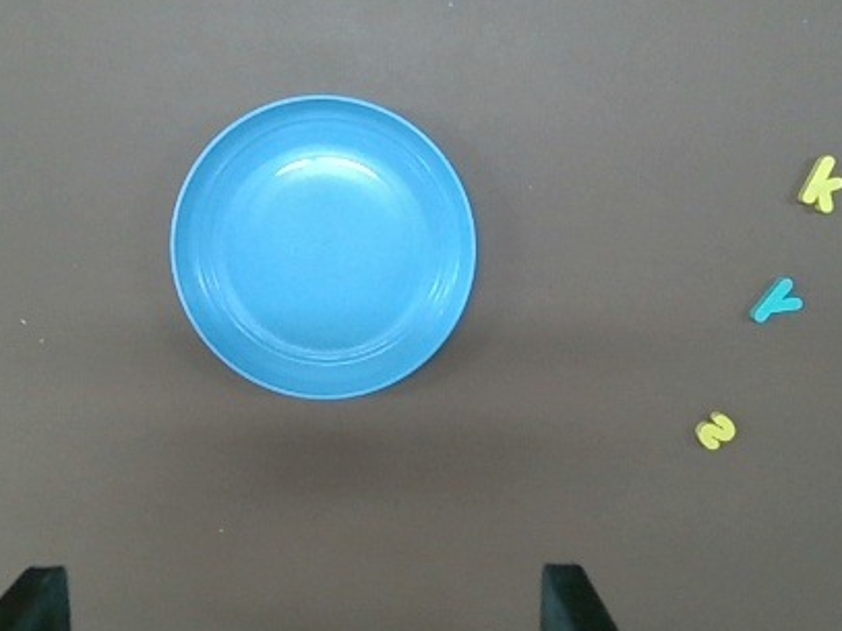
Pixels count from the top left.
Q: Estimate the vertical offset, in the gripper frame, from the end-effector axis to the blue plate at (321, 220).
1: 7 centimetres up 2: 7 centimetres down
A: 1
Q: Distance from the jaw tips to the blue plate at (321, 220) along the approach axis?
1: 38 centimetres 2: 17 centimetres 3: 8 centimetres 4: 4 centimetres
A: 1
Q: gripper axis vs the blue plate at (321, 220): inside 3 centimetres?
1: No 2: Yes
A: 1
